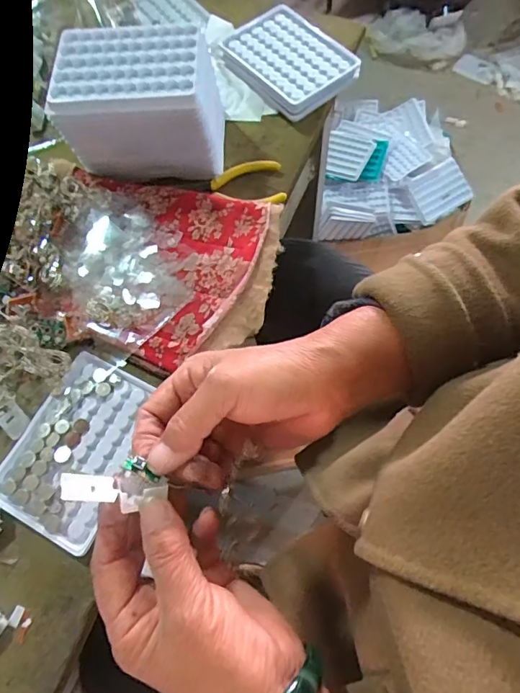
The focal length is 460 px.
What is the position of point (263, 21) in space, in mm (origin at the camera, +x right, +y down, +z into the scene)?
(4, -352, 496)

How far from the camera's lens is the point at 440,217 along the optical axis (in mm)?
906

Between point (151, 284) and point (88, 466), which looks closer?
point (88, 466)

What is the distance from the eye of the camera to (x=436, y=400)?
0.880ft

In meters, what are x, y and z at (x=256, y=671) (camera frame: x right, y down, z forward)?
(-0.002, 0.148, 0.209)

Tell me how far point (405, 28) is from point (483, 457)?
161.8cm

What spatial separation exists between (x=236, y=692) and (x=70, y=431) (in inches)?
8.62

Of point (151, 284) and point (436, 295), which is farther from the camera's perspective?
point (151, 284)

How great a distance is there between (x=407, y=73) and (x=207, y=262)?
1484 mm

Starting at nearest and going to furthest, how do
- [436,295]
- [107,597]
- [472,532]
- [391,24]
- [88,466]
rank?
[472,532] → [107,597] → [436,295] → [88,466] → [391,24]

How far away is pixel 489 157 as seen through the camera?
1.357 m

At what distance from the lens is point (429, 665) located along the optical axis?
0.588ft

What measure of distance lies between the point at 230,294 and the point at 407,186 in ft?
2.155

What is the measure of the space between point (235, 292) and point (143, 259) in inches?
3.50

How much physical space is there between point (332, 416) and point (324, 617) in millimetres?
237

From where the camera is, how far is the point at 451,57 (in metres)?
1.460

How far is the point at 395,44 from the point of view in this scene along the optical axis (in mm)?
1458

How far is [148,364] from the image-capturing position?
0.378 m

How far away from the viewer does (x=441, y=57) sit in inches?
57.48

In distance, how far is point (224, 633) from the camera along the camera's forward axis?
21.3 cm

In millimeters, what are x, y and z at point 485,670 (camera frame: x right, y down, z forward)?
(83, 119, 169)

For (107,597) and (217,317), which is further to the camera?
(217,317)

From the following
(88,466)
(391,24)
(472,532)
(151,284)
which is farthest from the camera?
(391,24)
